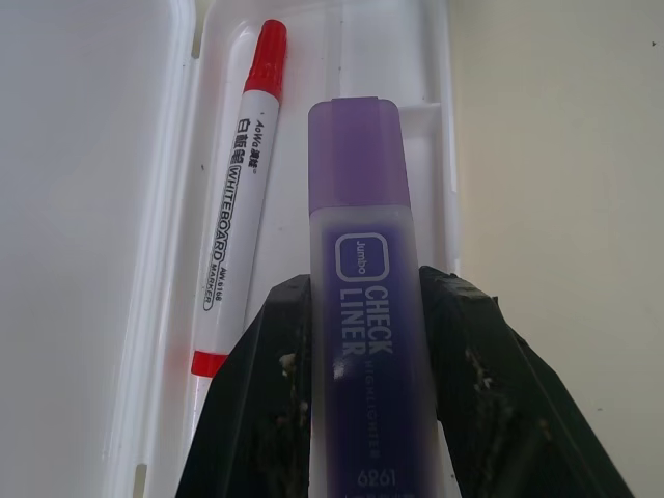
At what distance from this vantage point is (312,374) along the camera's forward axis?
0.260 ft

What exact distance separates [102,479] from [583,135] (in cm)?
16.4

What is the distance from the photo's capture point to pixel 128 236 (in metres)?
0.123

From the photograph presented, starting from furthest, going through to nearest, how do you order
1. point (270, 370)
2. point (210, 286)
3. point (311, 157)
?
point (210, 286) > point (311, 157) > point (270, 370)

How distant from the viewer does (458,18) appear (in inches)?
5.37

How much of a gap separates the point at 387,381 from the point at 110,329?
0.084 metres

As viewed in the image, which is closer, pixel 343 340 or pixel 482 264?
pixel 343 340

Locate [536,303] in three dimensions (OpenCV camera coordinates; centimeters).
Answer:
(5.5, 1.4, 11.0)

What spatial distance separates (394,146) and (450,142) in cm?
4.0

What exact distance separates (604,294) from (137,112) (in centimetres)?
14.6

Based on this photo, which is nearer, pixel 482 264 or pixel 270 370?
pixel 270 370

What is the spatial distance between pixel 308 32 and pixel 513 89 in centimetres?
7.5

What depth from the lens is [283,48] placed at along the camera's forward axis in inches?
5.73

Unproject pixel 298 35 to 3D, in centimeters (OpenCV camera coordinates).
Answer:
(-1.2, -8.0, 15.0)

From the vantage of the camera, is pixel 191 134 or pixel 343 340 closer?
pixel 343 340

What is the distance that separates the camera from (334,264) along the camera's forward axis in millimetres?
84

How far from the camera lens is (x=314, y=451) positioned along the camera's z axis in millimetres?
76

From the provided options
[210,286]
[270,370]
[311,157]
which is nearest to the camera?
[270,370]

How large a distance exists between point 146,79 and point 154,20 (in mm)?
22

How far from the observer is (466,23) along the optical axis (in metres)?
0.135

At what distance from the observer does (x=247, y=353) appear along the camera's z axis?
0.067 metres

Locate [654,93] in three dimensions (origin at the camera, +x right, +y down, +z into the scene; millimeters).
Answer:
(91, -45, 114)

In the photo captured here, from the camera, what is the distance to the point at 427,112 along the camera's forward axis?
0.131m
